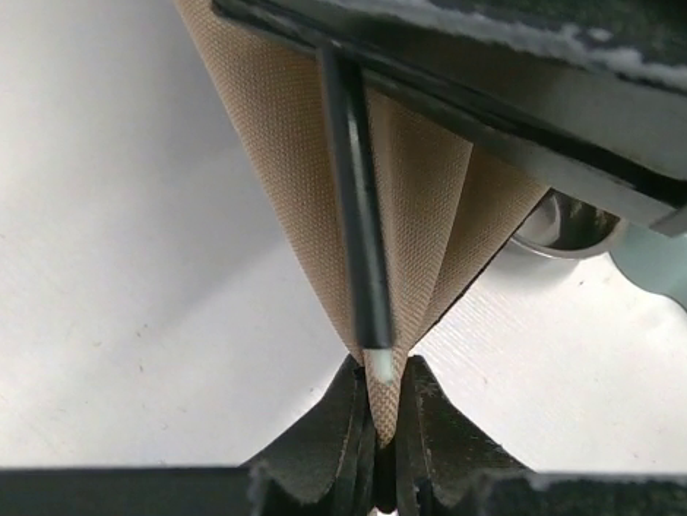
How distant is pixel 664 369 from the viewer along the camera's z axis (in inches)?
14.46

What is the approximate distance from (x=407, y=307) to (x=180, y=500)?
9.1 centimetres

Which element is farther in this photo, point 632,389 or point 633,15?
point 632,389

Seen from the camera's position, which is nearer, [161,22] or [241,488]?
[241,488]

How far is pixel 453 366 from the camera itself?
33.2 centimetres

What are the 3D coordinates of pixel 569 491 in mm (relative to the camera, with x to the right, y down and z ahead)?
(13, 13, 30)

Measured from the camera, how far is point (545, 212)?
39.0 centimetres

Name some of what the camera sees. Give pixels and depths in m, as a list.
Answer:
- tan fabric [407,190]: 0.123 m

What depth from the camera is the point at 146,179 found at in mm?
338

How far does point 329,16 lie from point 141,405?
0.252 metres

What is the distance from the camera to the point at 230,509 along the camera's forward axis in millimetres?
32

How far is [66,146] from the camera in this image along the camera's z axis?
13.18 inches

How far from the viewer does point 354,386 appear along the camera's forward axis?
0.115m

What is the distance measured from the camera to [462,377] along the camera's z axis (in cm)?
33.0

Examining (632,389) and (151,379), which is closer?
(151,379)

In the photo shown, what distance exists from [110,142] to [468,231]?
0.272m

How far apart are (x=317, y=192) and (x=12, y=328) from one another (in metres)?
0.228

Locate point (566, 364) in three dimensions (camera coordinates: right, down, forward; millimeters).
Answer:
(142, 68, 351)
